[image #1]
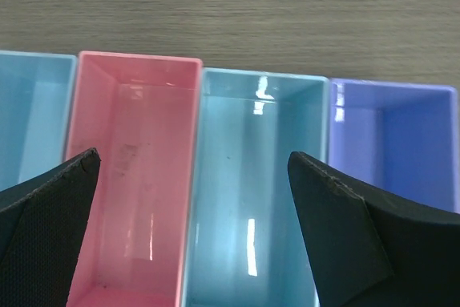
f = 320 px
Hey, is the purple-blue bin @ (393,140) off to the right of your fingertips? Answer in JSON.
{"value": true}
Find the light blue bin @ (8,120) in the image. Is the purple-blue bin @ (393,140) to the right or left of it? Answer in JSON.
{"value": "right"}
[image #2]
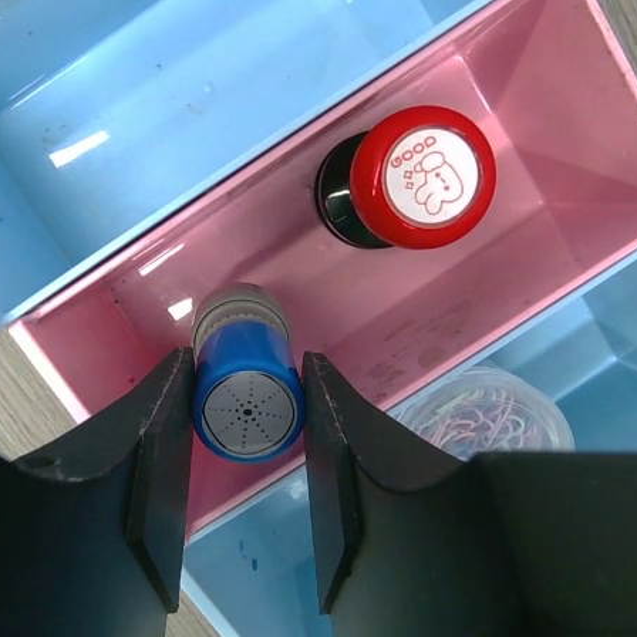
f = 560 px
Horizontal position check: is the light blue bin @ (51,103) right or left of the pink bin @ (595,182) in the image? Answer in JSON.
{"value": "left"}
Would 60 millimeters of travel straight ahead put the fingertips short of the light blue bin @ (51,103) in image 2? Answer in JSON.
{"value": true}
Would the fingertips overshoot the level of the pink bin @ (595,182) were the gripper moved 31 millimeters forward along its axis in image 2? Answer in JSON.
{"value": false}
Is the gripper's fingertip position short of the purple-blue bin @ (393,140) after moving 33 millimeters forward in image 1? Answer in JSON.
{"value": true}
